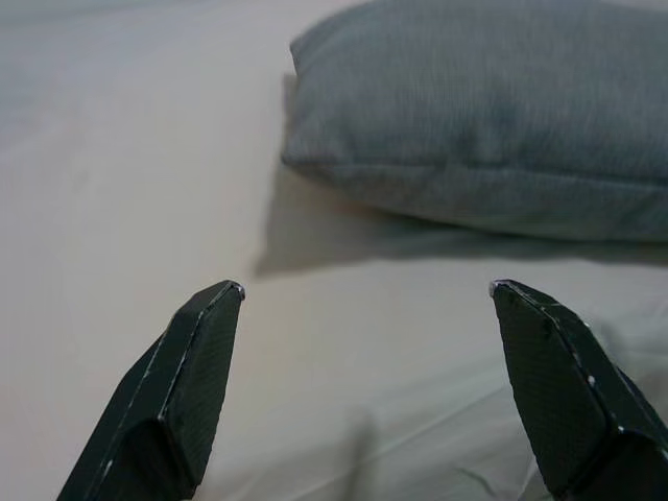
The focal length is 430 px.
- Which object, the spot at (539, 106) or the spot at (557, 213), has more distance to the camera?
a. the spot at (539, 106) b. the spot at (557, 213)
- b
- Which object, the spot at (207, 390) or the spot at (638, 45), has more distance to the camera?
a. the spot at (638, 45) b. the spot at (207, 390)
- a
- Which object, the spot at (198, 352) or the spot at (607, 176), has more distance to the camera?
a. the spot at (198, 352) b. the spot at (607, 176)
- b
- Can you tell how far the spot at (422, 376) is from the camera?
a. 21.7 centimetres b. 32.5 centimetres
- a
- In the actual world, the spot at (539, 106) is how far from the spot at (422, 376)?
a. 25.5 centimetres b. 14.4 centimetres
- b
